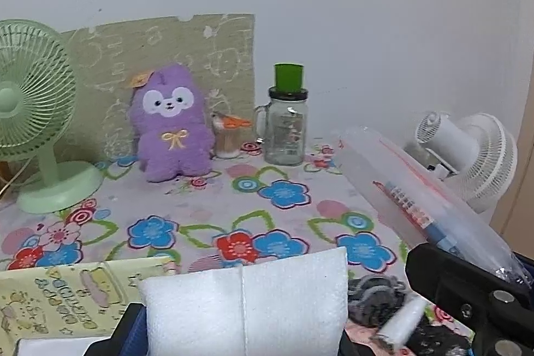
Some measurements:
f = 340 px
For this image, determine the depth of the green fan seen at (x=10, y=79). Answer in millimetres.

I'd say 352 mm.

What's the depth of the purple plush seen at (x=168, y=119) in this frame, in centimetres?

Around 55.4 cm.

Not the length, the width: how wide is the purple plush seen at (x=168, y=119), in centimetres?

Approximately 12.4 cm.

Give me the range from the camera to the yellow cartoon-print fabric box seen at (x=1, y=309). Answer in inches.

Depth: 10.4 in.

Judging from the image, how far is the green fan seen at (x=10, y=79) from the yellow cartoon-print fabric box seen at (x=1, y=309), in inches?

I'd say 11.7 in.

